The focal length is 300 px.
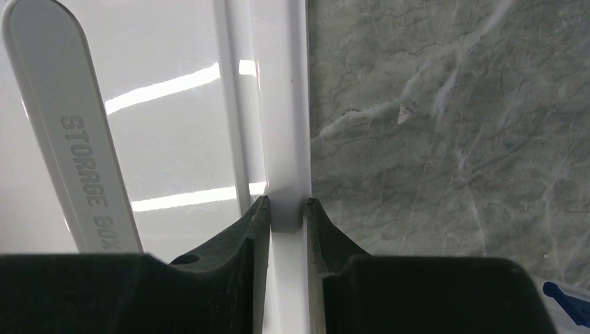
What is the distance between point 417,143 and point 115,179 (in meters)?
0.149

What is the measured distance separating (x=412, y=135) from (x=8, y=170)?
0.674 feet

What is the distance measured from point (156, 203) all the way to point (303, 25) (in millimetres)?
110

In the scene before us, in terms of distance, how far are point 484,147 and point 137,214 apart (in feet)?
0.576

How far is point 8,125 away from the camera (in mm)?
145

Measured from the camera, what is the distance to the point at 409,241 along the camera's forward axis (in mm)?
163

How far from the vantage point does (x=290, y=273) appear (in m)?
0.158

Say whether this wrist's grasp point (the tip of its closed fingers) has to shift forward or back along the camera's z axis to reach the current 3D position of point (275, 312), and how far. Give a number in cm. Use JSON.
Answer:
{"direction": "forward", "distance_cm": 2.1}

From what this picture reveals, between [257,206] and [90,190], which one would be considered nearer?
[257,206]

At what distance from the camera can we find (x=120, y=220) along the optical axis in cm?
15.8

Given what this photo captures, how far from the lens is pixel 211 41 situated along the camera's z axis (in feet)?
0.407

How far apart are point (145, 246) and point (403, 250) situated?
0.462ft

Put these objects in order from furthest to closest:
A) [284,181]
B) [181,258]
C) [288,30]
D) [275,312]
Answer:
[275,312]
[284,181]
[288,30]
[181,258]

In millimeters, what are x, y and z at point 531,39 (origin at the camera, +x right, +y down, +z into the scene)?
(97, -53, 124)

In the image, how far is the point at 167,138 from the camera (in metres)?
0.140

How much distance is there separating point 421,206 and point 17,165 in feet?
0.682

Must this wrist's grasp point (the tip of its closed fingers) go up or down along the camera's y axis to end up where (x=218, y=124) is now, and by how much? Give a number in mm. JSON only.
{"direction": "up", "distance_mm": 37}

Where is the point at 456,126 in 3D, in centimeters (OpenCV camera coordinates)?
(7.2, -1.8, 14.0)

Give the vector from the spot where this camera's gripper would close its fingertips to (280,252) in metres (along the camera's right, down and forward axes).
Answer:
(-0.004, 0.025, 0.004)

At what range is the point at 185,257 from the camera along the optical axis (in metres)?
0.075

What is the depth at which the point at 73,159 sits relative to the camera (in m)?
0.148

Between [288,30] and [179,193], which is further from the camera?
[179,193]

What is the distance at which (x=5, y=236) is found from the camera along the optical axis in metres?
0.173

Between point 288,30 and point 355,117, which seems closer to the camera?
point 288,30

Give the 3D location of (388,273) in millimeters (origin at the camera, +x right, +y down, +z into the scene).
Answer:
(9, 12, 32)

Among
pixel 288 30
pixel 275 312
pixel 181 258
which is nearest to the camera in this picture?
pixel 181 258

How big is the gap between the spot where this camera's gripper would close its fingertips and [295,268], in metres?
0.036
